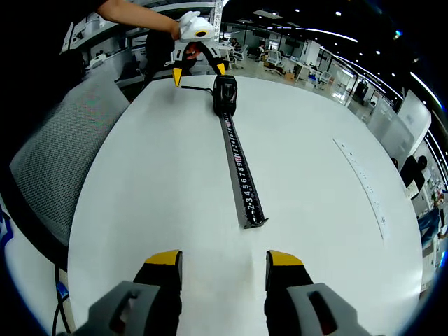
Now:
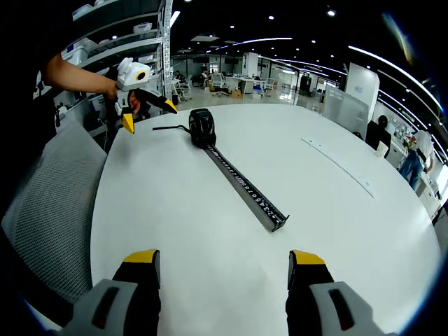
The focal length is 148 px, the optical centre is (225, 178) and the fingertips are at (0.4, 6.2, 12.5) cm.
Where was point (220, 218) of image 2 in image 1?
[205, 195]
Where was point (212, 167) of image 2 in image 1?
[218, 138]
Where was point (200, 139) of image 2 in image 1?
[218, 106]
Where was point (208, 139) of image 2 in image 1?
[225, 107]
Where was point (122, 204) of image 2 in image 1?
[122, 156]
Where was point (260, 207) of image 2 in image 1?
[243, 196]
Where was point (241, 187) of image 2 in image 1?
[234, 167]
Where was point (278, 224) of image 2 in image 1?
[253, 223]
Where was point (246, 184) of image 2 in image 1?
[242, 165]
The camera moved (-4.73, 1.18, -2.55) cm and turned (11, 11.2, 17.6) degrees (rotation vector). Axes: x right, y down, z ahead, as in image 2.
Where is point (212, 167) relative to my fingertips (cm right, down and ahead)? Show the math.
Match in image 1: (218, 138)
Lens distortion: small
Without the rotation = (218, 138) rotated by (-11, -11.2, -17.6) degrees = (182, 175)
Disparity in x = 182 - 212 = -30 px
Pixels from centre = 182 - 225 = -43 px
Depth = (focal length × move right - pixels from centre × move ahead) / disparity = (148 × (-4.73) - (-43) × (-2.55)) / (-30) = (-700.04 - 109.65) / (-30) = -809.69 / (-30) = 27.0 cm
Right of the camera = (x - centre x) × depth / focal length = (212 - 225) × 27.0 / 148 = -2.4 cm
Down from the camera = (y - centre y) × depth / focal length = (167 - 178) × 27.0 / 148 = -2.0 cm
Offset = (right, down, depth) - fingertips = (-2.4, -2.0, 27.0) - (0.4, 6.2, 12.5) = (-2.8, -8.2, 14.5) cm
Is that point where the fingertips would close? no
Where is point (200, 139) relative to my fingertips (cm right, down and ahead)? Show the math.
Match in image 1: (218, 106)
Lens distortion: small
Without the rotation = (218, 106) rotated by (-11, -11.2, -17.6) degrees = (173, 146)
Disparity in x = 173 - 200 = -27 px
Pixels from centre = 173 - 225 = -52 px
Depth = (focal length × move right - pixels from centre × move ahead) / disparity = (148 × (-4.73) - (-52) × (-2.55)) / (-27) = (-700.04 - 132.6) / (-27) = -832.64 / (-27) = 30.8 cm
Right of the camera ≈ -5.5 cm
Down from the camera ≈ -8.4 cm
Offset = (right, down, depth) - fingertips = (-5.5, -8.4, 30.8) - (0.4, 6.2, 12.5) = (-5.9, -14.6, 18.3) cm
Is that point where the fingertips would close? no
